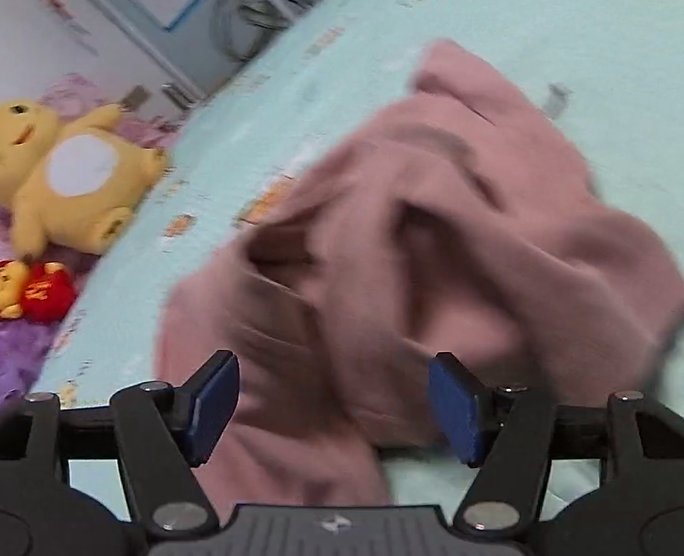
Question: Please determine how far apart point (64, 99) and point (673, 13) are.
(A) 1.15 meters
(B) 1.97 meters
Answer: (B) 1.97 meters

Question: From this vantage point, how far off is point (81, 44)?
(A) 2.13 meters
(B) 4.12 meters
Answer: (A) 2.13 meters

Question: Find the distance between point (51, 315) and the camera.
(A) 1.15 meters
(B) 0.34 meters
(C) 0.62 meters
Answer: (A) 1.15 meters

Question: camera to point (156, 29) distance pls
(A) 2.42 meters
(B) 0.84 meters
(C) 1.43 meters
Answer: (A) 2.42 meters

